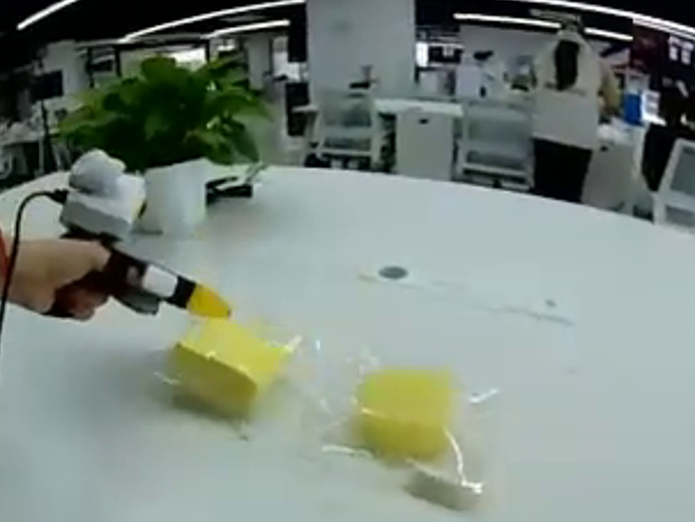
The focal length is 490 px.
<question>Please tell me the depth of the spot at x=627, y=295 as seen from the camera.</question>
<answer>623 mm</answer>
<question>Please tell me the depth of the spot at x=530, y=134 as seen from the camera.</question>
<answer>2730 mm</answer>
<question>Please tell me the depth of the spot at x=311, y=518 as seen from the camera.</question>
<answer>294 mm</answer>
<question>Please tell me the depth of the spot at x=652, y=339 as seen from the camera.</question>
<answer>513 mm</answer>
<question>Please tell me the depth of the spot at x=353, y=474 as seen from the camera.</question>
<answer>333 mm</answer>
